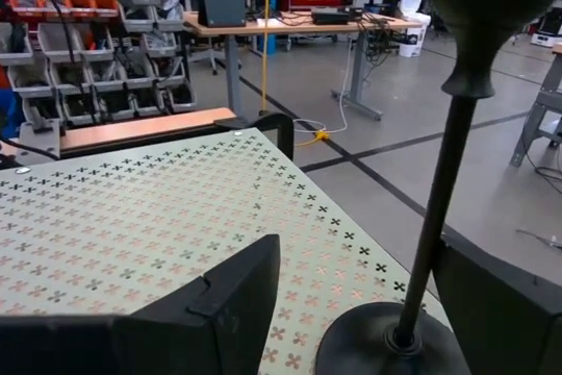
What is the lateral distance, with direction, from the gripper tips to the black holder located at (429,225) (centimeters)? For the black holder located at (429,225): 2.1 cm to the right.
